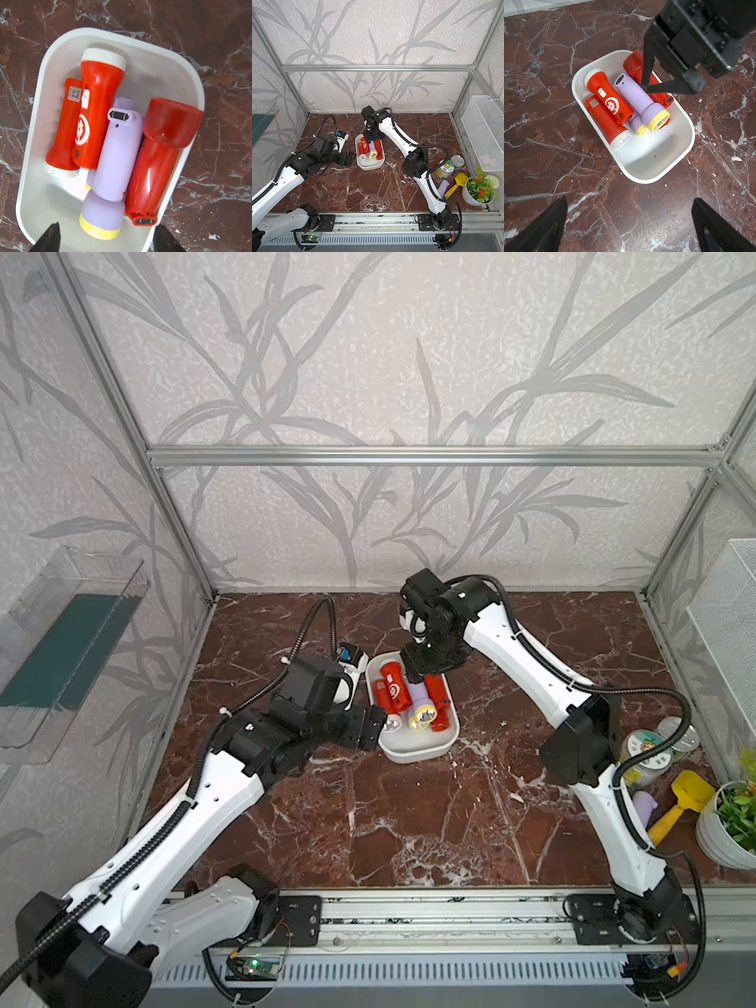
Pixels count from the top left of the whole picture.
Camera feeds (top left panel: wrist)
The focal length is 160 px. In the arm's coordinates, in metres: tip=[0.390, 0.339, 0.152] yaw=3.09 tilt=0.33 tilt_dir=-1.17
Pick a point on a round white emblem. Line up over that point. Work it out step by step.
Round white emblem: pixel (80, 132)
Spot straight below the gripper: (116, 184)
Error right in the image ≈ -0.043 m
Error up in the image ≈ 0.045 m
Image right, in the arm's axes = (cos(yaw), sin(yaw)) = (cos(3.09), sin(3.09)) = (-0.999, 0.052)
Image up, in the arm's axes = (-sin(yaw), cos(yaw)) = (-0.052, -0.999)
Move = error right × image right + error up × image up = -0.043 × (-0.999, 0.052) + 0.045 × (-0.052, -0.999) = (0.041, -0.047) m
Goal = tip + move = (0.390, 0.339) + (0.041, -0.047) = (0.431, 0.292) m
Length of the move = √(0.041² + (-0.047)²) = 0.062 m
Already lined up (within 0.02 m)? 0.062 ≥ 0.02, so no
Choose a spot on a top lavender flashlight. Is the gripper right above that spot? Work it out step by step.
Top lavender flashlight: pixel (118, 155)
Spot straight below the gripper: (116, 184)
Error right in the image ≈ 0.002 m
Error up in the image ≈ 0.027 m
Image right, in the arm's axes = (cos(yaw), sin(yaw)) = (cos(3.09), sin(3.09)) = (-0.999, 0.052)
Image up, in the arm's axes = (-sin(yaw), cos(yaw)) = (-0.052, -0.999)
Move = error right × image right + error up × image up = 0.002 × (-0.999, 0.052) + 0.027 × (-0.052, -0.999) = (-0.003, -0.027) m
Goal = tip + move = (0.390, 0.339) + (-0.003, -0.027) = (0.387, 0.312) m
Length of the move = √((-0.003)² + (-0.027)²) = 0.027 m
Lined up (within 0.02 m)? 0.027 ≥ 0.02, so no
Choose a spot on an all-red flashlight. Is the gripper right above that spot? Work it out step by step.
All-red flashlight: pixel (155, 167)
Spot straight below the gripper: (116, 184)
Error right in the image ≈ 0.037 m
Error up in the image ≈ 0.018 m
Image right, in the arm's axes = (cos(yaw), sin(yaw)) = (cos(3.09), sin(3.09)) = (-0.999, 0.052)
Image up, in the arm's axes = (-sin(yaw), cos(yaw)) = (-0.052, -0.999)
Move = error right × image right + error up × image up = 0.037 × (-0.999, 0.052) + 0.018 × (-0.052, -0.999) = (-0.038, -0.016) m
Goal = tip + move = (0.390, 0.339) + (-0.038, -0.016) = (0.352, 0.323) m
Length of the move = √((-0.038)² + (-0.016)²) = 0.041 m
Lined up (within 0.02 m)? 0.041 ≥ 0.02, so no
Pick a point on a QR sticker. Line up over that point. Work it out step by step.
QR sticker: pixel (74, 94)
Spot straight below the gripper: (116, 184)
Error right in the image ≈ -0.055 m
Error up in the image ≈ 0.085 m
Image right, in the arm's axes = (cos(yaw), sin(yaw)) = (cos(3.09), sin(3.09)) = (-0.999, 0.052)
Image up, in the arm's axes = (-sin(yaw), cos(yaw)) = (-0.052, -0.999)
Move = error right × image right + error up × image up = -0.055 × (-0.999, 0.052) + 0.085 × (-0.052, -0.999) = (0.051, -0.088) m
Goal = tip + move = (0.390, 0.339) + (0.051, -0.088) = (0.441, 0.251) m
Length of the move = √(0.051² + (-0.088)²) = 0.102 m
Already lined up (within 0.02 m)? 0.102 ≥ 0.02, so no
